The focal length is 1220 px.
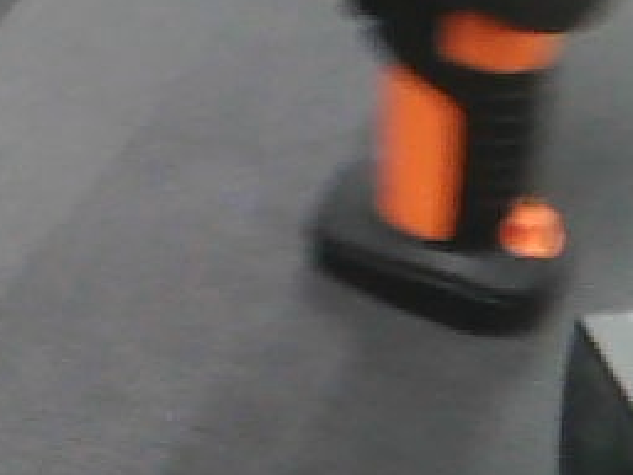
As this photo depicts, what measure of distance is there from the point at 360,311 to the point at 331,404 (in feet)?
0.119

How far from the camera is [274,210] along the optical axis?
0.440 metres

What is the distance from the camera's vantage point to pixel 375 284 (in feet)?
1.333

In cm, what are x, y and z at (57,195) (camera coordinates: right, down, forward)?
(-9.5, -1.4, 44.7)

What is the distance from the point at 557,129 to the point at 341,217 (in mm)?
104

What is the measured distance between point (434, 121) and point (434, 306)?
0.236 feet

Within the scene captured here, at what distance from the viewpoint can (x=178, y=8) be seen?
0.514 m

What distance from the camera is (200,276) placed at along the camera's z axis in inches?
16.58

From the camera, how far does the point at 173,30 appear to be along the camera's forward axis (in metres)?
0.505

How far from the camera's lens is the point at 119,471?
37.6 cm

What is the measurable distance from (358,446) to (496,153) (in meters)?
0.097

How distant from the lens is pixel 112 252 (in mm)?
429

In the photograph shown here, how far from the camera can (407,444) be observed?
0.382 m

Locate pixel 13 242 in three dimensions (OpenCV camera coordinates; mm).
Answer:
(-108, 3, 433)

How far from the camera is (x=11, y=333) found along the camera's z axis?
40.7 centimetres

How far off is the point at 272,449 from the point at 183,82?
0.545 ft

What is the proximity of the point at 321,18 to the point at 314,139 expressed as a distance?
70 millimetres

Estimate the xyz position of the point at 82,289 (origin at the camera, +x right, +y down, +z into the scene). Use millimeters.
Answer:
(-80, 19, 419)
